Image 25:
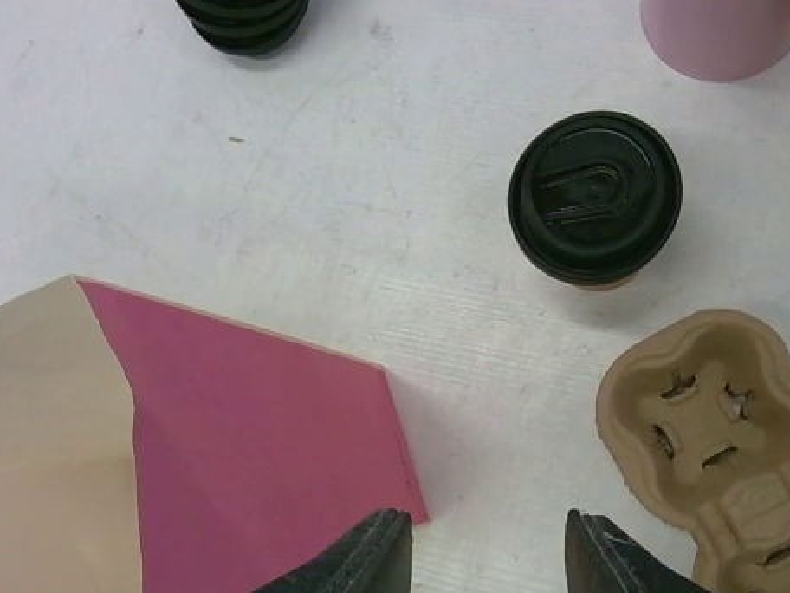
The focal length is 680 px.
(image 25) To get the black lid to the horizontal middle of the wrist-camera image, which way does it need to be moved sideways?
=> Left.
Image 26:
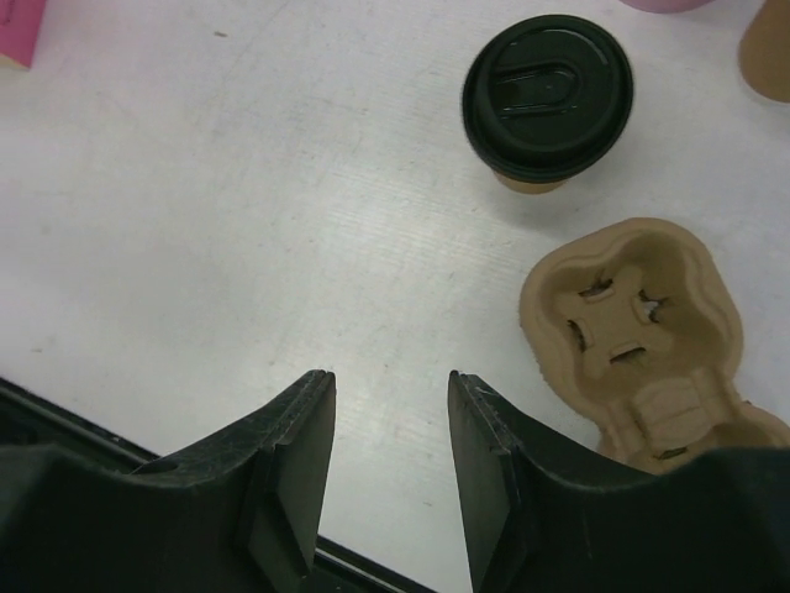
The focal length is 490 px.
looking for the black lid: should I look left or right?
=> Right.
